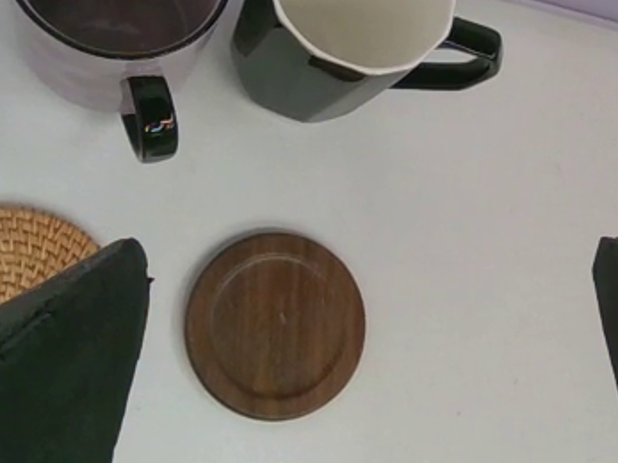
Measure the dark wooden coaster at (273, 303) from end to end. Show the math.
Physical size ≈ 8.9 cm
Opposite edges: (275, 234), (275, 419)
Size in the image = 419 - 234 = 185 px
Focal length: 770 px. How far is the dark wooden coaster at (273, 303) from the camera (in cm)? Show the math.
Distance from the camera = focal length * physical size / size in the image = 770 * 8.9 / 185 = 37.0 cm
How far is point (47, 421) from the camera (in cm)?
10.3
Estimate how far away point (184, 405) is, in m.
0.354
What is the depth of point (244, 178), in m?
0.389
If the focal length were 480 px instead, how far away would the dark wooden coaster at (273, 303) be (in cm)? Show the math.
Distance from the camera = focal length * physical size / size in the image = 480 * 8.9 / 185 = 23.1 cm
